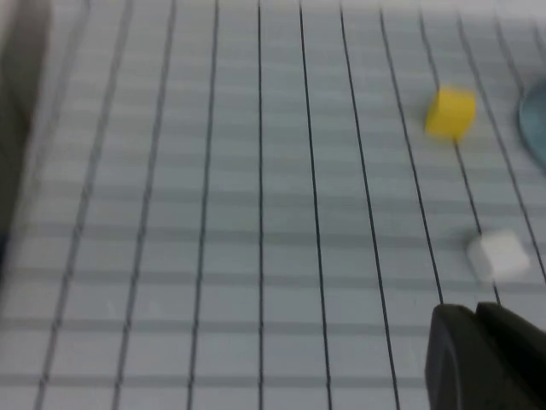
Which of the surface at column 235, row 219 and the surface at column 337, row 70 is at the front, depth-wise?
The surface at column 235, row 219.
Guess how far the surface at column 245, row 133 is from the lens. [cm]
Approximately 55.5 cm.
distance the surface at column 245, row 133 and the surface at column 316, row 234
[cm]
Approximately 14.3 cm.
Give an estimate of the distance between the surface at column 337, row 70 and the surface at column 444, row 215. [cm]
Approximately 22.9 cm.
How far does the surface at column 89, row 166 sit from the surface at column 418, row 243 in cm?
Approximately 32.5 cm.
What's the distance from my viewpoint to the surface at column 89, row 166 in cm?
Approximately 50.3 cm.
